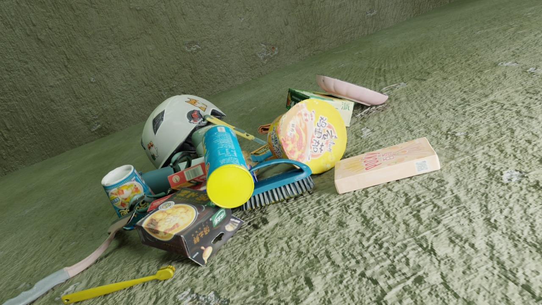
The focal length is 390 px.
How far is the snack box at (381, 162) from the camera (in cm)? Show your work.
Endpoints: (334, 177), (435, 152)
Actual span ≈ 16.9 cm
Span in the image = sqrt((435 - 334)^2 + (177 - 152)^2) = 104 px
Depth = focal length * actual span / span in the image = 390 * 16.9 / 104 = 63.4 cm
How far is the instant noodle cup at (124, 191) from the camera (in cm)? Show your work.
Endpoints: (107, 173), (134, 228)
Actual span ≈ 12.8 cm
Span in the image = sqrt((134 - 107)^2 + (228 - 173)^2) = 61 px
Depth = focal length * actual span / span in the image = 390 * 12.8 / 61 = 81.8 cm
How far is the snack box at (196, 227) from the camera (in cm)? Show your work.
Endpoints: (204, 191), (151, 246)
Actual span ≈ 12.2 cm
Span in the image = sqrt((204 - 151)^2 + (246 - 191)^2) = 76 px
Depth = focal length * actual span / span in the image = 390 * 12.2 / 76 = 62.6 cm
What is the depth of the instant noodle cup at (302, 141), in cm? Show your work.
Endpoints: (267, 137), (347, 137)
Actual span ≈ 15.6 cm
Span in the image = 347 - 267 = 80 px
Depth = focal length * actual span / span in the image = 390 * 15.6 / 80 = 76.0 cm
